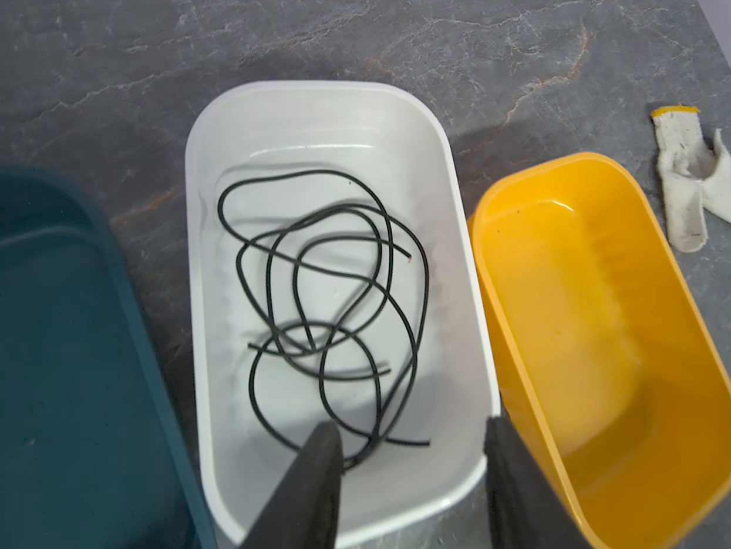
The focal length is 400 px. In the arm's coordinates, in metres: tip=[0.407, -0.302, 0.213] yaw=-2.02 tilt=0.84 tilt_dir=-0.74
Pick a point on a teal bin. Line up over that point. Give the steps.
Teal bin: pixel (13, 464)
Spot straight below the gripper: (318, 395)
Error right in the picture ≈ -0.161 m
Error up in the picture ≈ -0.029 m
Picture right, in the arm's axes = (cos(yaw), sin(yaw)) = (cos(-2.02), sin(-2.02)) = (-0.434, -0.901)
Picture up, in the arm's axes = (-sin(yaw), cos(yaw)) = (0.901, -0.434)
Move = error right × picture right + error up × picture up = -0.161 × (-0.434, -0.901) + (-0.029) × (0.901, -0.434) = (0.044, 0.158) m
Target = tip + move = (0.407, -0.302) + (0.044, 0.158) = (0.451, -0.144) m
Distance to move = √(0.044² + 0.158²) = 0.164 m
Lined up before moving (within 0.02 m)? 0.164 ≥ 0.02, so no
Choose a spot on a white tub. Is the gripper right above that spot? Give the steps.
White tub: pixel (366, 130)
Spot straight below the gripper: (318, 395)
Error right in the picture ≈ 0.022 m
Error up in the picture ≈ 0.175 m
Picture right, in the arm's axes = (cos(yaw), sin(yaw)) = (cos(-2.02), sin(-2.02)) = (-0.434, -0.901)
Picture up, in the arm's axes = (-sin(yaw), cos(yaw)) = (0.901, -0.434)
Move = error right × picture right + error up × picture up = 0.022 × (-0.434, -0.901) + 0.175 × (0.901, -0.434) = (0.148, -0.096) m
Target = tip + move = (0.407, -0.302) + (0.148, -0.096) = (0.555, -0.398) m
Distance to move = √(0.148² + (-0.096)²) = 0.176 m
Lined up (within 0.02 m)? 0.176 ≥ 0.02, so no
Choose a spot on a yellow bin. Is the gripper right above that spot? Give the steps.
Yellow bin: pixel (616, 388)
Spot straight below the gripper: (318, 395)
Error right in the picture ≈ 0.252 m
Error up in the picture ≈ -0.002 m
Picture right, in the arm's axes = (cos(yaw), sin(yaw)) = (cos(-2.02), sin(-2.02)) = (-0.434, -0.901)
Picture up, in the arm's axes = (-sin(yaw), cos(yaw)) = (0.901, -0.434)
Move = error right × picture right + error up × picture up = 0.252 × (-0.434, -0.901) + (-0.002) × (0.901, -0.434) = (-0.111, -0.226) m
Target = tip + move = (0.407, -0.302) + (-0.111, -0.226) = (0.296, -0.528) m
Distance to move = √((-0.111)² + (-0.226)²) = 0.252 m
Lined up (within 0.02 m)? 0.252 ≥ 0.02, so no
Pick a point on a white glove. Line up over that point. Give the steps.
White glove: pixel (702, 182)
Spot straight below the gripper: (318, 395)
Error right in the picture ≈ 0.367 m
Error up in the picture ≈ 0.177 m
Picture right, in the arm's axes = (cos(yaw), sin(yaw)) = (cos(-2.02), sin(-2.02)) = (-0.434, -0.901)
Picture up, in the arm's axes = (-sin(yaw), cos(yaw)) = (0.901, -0.434)
Move = error right × picture right + error up × picture up = 0.367 × (-0.434, -0.901) + 0.177 × (0.901, -0.434) = (0.000, -0.407) m
Target = tip + move = (0.407, -0.302) + (0.000, -0.407) = (0.407, -0.709) m
Distance to move = √(0.000² + (-0.407)²) = 0.407 m
Lined up before moving (within 0.02 m)? 0.407 ≥ 0.02, so no
